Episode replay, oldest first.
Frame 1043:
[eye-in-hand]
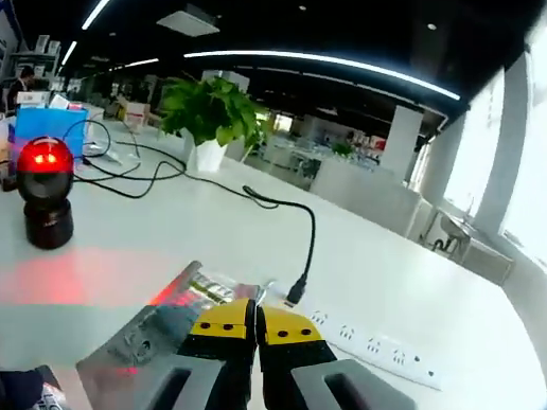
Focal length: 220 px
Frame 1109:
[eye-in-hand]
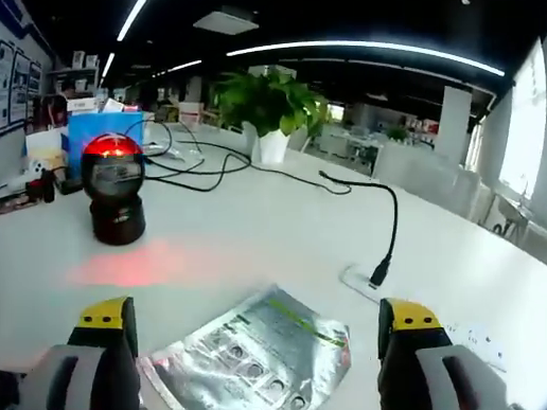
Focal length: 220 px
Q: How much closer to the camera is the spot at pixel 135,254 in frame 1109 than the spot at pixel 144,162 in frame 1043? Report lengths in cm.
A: 36.9cm.
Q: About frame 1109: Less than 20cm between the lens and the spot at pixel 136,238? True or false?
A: False.
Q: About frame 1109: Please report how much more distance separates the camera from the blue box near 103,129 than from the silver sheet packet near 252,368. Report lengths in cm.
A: Around 27.5cm.
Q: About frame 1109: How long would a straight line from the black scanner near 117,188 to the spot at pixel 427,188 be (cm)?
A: Around 91.2cm.
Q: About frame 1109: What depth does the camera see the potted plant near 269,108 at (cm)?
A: Around 59.2cm.
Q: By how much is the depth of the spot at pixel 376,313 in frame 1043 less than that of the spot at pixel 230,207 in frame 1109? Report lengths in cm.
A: 10.8cm.
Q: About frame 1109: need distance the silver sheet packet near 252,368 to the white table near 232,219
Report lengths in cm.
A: Around 24.4cm.
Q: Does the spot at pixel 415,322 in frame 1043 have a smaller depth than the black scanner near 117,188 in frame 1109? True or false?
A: False.
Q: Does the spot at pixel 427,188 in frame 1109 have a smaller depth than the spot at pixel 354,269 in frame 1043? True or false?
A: False.
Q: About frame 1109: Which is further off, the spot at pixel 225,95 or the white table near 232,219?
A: The spot at pixel 225,95.
